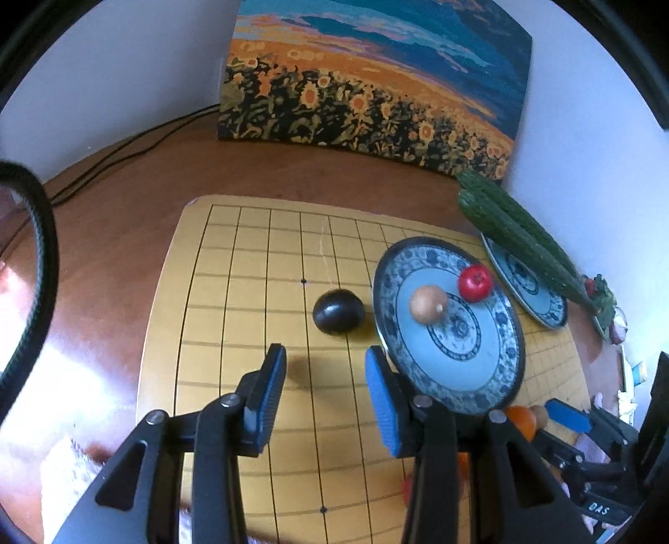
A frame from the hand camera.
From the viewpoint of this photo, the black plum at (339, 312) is 136 mm away.
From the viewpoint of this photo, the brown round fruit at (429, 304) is 150 mm away.
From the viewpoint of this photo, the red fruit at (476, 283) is 171 mm away.
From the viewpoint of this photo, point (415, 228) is 231 mm away.
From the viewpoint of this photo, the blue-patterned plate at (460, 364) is 151 mm away.
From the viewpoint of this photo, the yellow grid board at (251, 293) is 148 mm away.
